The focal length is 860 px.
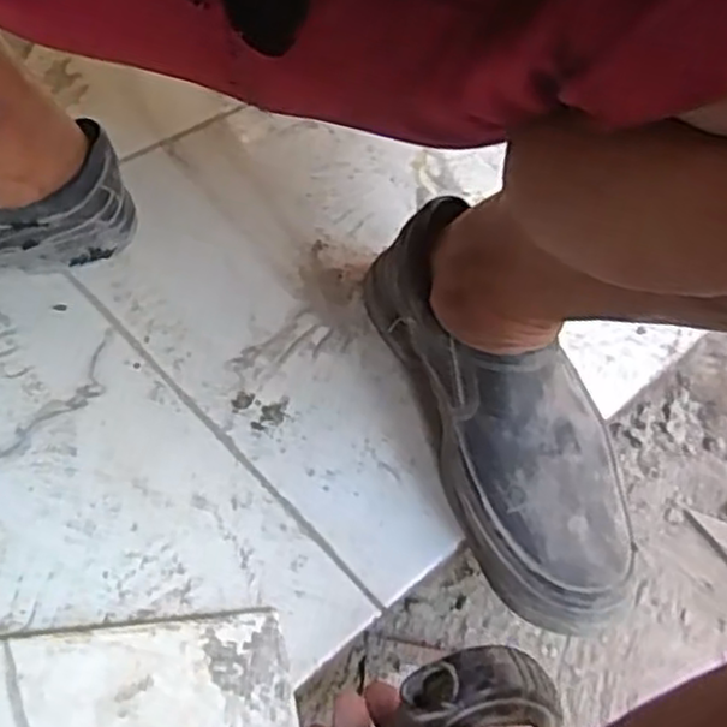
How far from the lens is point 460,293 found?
0.50 m

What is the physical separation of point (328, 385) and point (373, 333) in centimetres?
5.9

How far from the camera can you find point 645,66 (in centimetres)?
23.5

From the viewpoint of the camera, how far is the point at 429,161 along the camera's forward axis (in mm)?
749

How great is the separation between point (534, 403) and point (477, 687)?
0.17 m

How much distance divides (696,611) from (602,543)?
0.529 ft

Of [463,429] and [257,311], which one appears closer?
[463,429]

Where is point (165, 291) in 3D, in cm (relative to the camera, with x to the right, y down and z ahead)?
(-14.5, -5.2, 60.5)

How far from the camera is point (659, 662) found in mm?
596

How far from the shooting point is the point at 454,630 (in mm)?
565

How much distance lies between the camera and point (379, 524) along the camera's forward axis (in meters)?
0.53

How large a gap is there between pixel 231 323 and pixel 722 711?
38.7 cm

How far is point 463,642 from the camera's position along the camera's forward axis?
0.56m

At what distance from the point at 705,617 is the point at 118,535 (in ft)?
1.30

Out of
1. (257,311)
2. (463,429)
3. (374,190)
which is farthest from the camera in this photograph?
(374,190)

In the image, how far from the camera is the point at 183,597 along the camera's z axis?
46.9cm

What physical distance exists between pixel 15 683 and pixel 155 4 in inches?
13.33

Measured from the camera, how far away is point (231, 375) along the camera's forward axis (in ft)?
1.87

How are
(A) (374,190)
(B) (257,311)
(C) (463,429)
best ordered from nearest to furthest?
(C) (463,429)
(B) (257,311)
(A) (374,190)

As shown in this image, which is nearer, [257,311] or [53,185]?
[53,185]

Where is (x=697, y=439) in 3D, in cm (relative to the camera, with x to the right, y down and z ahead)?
(24.3, 5.6, 71.0)

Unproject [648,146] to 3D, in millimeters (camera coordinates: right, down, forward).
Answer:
(75, -60, 253)
